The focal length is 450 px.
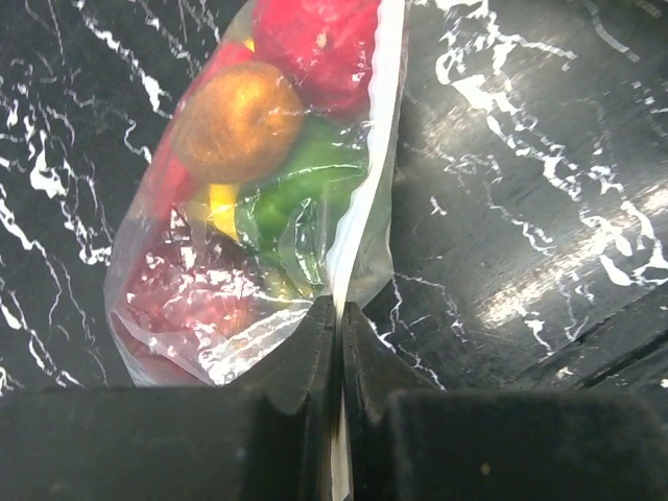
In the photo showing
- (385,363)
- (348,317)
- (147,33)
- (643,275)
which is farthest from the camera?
(147,33)

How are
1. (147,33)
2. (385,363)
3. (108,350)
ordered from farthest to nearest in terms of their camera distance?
(108,350) → (147,33) → (385,363)

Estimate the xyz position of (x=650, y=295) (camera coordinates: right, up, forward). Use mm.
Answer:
(216, -31, 299)

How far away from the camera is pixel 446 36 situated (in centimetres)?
31.6

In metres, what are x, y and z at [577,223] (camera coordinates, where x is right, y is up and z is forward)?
(0.167, 0.018, 0.304)

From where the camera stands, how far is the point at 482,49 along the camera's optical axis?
311mm

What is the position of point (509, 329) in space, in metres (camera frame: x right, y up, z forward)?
(0.125, -0.056, 0.317)

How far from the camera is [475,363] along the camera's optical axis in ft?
1.060

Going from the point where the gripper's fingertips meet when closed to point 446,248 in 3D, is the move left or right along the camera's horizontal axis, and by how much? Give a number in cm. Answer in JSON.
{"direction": "right", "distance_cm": 8.0}

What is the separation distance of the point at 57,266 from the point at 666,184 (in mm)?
475

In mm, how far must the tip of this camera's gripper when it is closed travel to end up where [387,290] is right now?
188

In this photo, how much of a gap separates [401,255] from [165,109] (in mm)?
221

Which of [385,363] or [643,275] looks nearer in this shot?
[385,363]

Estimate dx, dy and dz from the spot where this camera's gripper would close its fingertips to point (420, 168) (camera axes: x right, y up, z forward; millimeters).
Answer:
(61, 78, 175)

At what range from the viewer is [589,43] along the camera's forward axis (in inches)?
11.67

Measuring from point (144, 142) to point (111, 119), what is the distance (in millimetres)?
37

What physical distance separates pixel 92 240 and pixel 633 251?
416 millimetres

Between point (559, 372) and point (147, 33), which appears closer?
point (559, 372)

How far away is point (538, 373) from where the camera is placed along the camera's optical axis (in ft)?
1.034

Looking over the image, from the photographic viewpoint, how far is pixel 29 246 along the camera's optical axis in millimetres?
400

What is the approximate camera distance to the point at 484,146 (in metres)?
0.314

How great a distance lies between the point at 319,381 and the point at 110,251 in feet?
1.159

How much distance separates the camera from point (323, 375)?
0.087 meters

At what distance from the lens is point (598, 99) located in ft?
0.974

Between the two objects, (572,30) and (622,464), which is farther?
(572,30)

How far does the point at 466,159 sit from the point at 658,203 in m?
0.129

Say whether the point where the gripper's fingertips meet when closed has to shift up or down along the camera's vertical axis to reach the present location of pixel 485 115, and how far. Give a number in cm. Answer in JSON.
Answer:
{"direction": "up", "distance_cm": 11.4}
